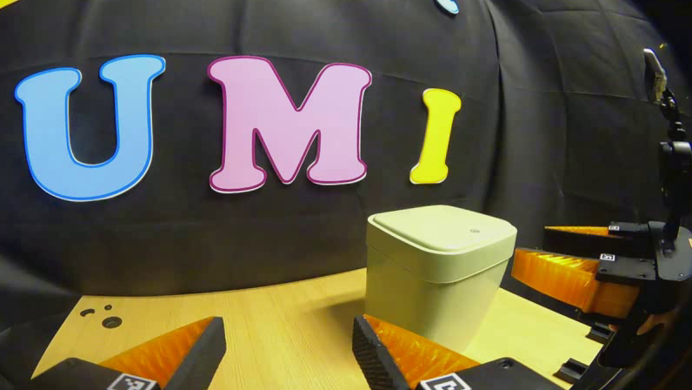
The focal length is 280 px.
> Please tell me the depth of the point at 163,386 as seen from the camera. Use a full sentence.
The estimated depth of the point at 163,386 from the camera is 5.7 centimeters.
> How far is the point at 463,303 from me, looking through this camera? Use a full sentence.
The camera's distance to the point at 463,303 comes out to 36.7 centimeters.
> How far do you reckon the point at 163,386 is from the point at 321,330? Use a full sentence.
The vector from the point at 163,386 to the point at 321,330 has a length of 53.7 centimeters.
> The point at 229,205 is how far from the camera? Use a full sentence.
The camera sees the point at 229,205 at a depth of 53.6 centimeters.
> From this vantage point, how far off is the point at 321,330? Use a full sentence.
The distance between the lens and the point at 321,330 is 53.1 centimeters.
